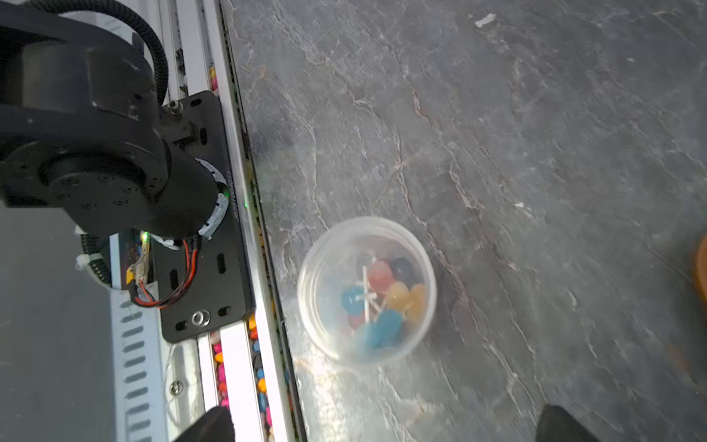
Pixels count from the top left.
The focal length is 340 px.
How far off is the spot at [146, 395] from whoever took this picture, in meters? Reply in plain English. The spot at [146, 395] appears at a camera distance of 0.26 meters.
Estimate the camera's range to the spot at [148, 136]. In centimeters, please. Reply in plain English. The range from the camera to the spot at [148, 136] is 18 centimeters.
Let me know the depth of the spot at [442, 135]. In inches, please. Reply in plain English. The spot at [442, 135] is at a depth of 11 inches.
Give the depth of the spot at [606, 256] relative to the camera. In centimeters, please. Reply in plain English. Seen from the camera, the spot at [606, 256] lies at a depth of 22 centimeters.
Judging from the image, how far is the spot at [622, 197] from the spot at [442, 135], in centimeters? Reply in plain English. The distance from the spot at [622, 197] to the spot at [442, 135] is 14 centimeters.
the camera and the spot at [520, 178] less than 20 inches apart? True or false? true
